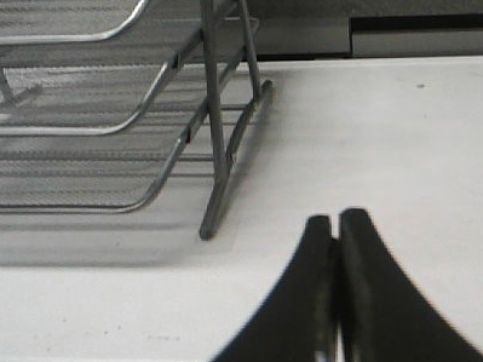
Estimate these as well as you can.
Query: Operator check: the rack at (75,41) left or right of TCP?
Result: left
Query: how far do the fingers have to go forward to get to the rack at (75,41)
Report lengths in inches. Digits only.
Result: 10.4
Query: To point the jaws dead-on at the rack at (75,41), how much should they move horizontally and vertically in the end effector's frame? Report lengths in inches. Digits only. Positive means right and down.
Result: -6.5, 1.2
